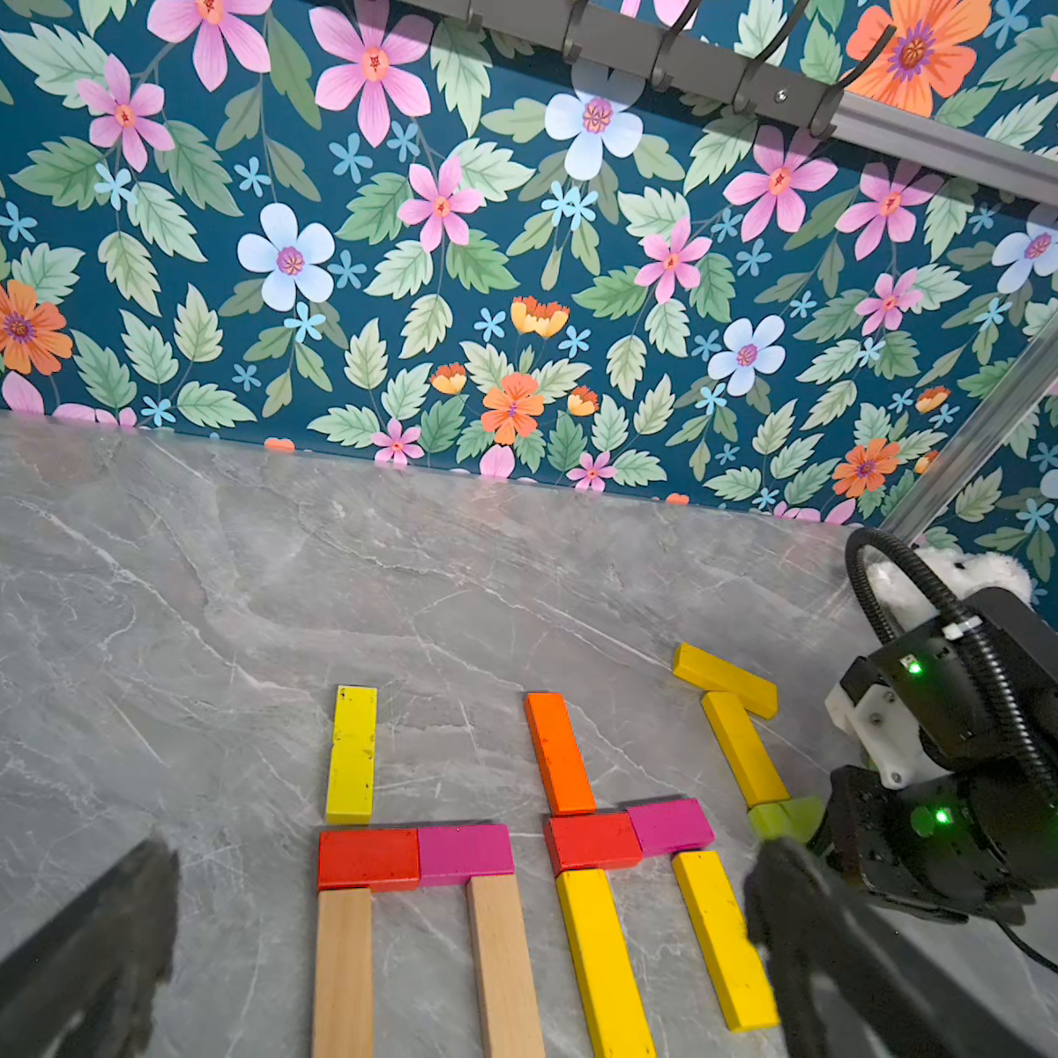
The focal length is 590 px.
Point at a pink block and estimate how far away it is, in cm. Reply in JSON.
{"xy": [461, 853], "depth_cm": 37.1}
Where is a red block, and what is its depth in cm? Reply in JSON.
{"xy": [361, 857], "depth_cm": 35.4}
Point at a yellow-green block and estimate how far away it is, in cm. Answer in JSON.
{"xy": [713, 909], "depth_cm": 38.3}
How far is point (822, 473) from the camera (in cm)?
76.3
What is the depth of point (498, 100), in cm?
48.6
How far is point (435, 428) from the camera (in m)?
0.672
